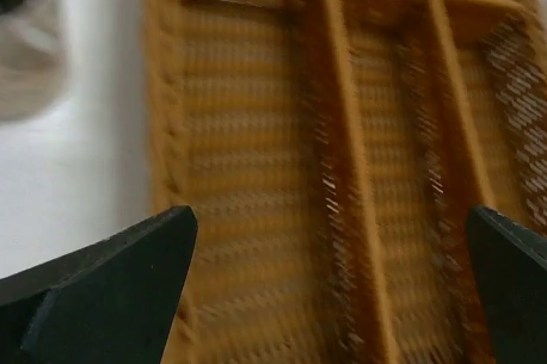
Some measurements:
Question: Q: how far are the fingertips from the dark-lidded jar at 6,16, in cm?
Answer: approximately 14.0 cm

